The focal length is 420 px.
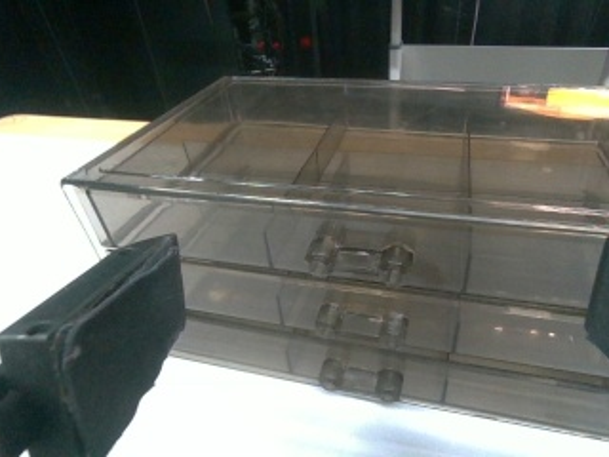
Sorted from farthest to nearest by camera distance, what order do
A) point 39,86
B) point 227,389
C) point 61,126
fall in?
point 39,86, point 61,126, point 227,389

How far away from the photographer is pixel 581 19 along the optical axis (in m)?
1.55

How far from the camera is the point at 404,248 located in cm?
13.4

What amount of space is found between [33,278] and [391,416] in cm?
24.4

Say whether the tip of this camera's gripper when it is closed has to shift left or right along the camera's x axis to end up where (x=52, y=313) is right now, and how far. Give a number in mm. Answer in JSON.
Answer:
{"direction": "left", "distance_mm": 55}

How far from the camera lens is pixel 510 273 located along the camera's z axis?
0.13 meters

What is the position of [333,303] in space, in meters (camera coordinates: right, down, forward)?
(0.012, 0.029, 0.160)

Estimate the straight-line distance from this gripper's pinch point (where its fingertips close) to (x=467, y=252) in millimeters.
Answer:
38

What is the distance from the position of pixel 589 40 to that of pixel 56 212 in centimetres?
197.9

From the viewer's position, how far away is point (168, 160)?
0.20 metres

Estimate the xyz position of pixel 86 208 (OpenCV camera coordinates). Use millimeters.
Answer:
(-86, -8, 171)

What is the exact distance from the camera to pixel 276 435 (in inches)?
7.14

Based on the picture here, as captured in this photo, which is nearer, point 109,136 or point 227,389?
point 227,389

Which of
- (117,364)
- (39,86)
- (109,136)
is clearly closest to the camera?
(117,364)

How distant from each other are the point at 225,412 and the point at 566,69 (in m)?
1.62

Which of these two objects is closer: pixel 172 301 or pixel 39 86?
pixel 172 301

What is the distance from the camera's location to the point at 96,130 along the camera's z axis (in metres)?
0.52

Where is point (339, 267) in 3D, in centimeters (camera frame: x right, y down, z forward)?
(1.2, 1.3, 14.0)

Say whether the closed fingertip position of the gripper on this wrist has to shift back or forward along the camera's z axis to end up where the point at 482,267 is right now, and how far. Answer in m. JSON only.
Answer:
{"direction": "forward", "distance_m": 0.019}

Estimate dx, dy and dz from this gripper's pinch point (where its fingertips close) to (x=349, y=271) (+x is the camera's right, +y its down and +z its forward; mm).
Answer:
(-4, 8, 27)

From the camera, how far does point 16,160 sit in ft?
1.44

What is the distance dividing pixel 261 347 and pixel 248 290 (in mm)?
35

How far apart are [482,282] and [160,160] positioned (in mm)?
151

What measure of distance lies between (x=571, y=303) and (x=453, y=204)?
0.05m

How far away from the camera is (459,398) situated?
170 mm

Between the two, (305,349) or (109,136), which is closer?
(305,349)

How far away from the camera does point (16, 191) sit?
1.267 feet
